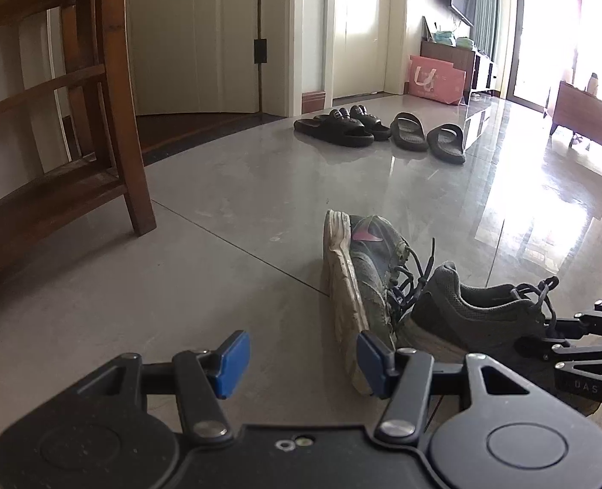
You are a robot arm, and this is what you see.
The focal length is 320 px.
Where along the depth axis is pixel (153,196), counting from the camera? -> 23.7 in
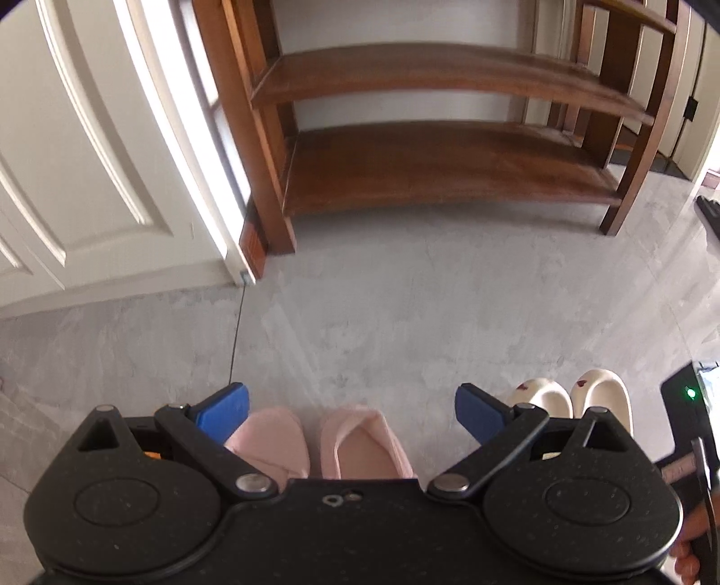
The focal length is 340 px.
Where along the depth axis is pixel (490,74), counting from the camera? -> 13.8 in
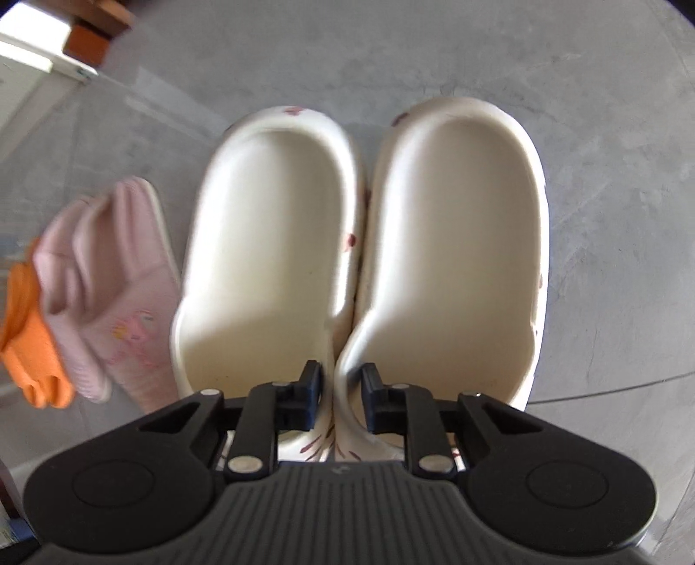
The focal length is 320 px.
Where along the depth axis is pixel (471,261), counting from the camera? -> 5.5 in
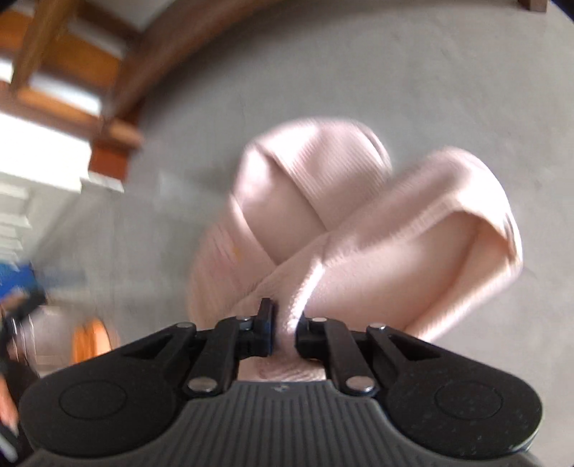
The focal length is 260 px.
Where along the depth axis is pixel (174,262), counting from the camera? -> 13.8 in
